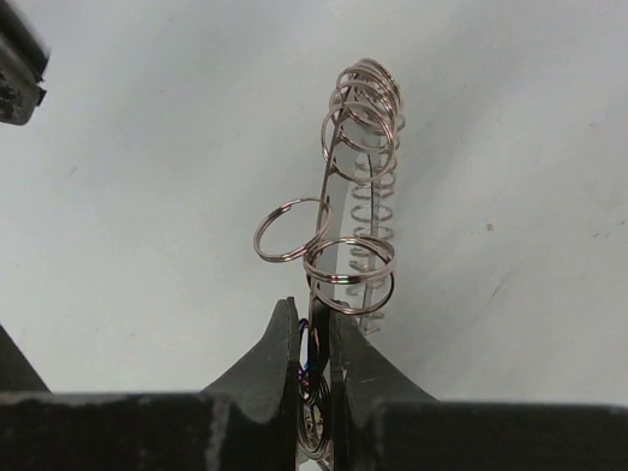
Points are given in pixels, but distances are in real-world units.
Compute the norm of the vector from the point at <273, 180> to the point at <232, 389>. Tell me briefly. Around 22.7 cm.
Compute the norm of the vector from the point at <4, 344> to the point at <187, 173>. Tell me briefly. Around 15.8 cm.
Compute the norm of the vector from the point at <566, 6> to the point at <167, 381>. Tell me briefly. Around 34.2 cm.
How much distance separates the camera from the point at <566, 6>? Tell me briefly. Close to 30.6 cm.
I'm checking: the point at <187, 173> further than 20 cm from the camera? Yes
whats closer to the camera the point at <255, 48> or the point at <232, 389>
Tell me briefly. Looks like the point at <232, 389>.
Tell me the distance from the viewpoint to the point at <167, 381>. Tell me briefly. Estimated at 26.8 cm.
